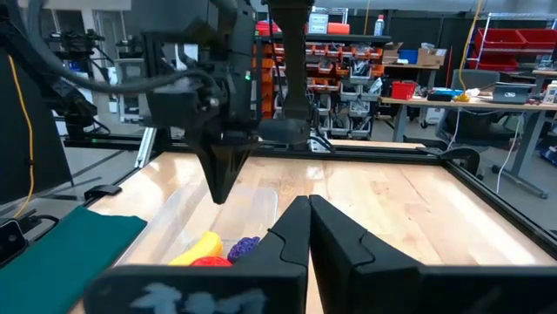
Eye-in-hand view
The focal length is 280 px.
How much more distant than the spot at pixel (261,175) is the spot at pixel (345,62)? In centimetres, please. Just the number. 155.8
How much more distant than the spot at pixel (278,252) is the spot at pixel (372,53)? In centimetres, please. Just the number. 202.7
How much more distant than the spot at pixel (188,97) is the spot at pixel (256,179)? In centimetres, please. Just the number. 38.3
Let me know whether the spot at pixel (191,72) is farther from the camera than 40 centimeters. no
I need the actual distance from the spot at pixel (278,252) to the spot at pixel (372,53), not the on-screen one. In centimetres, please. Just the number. 228.3
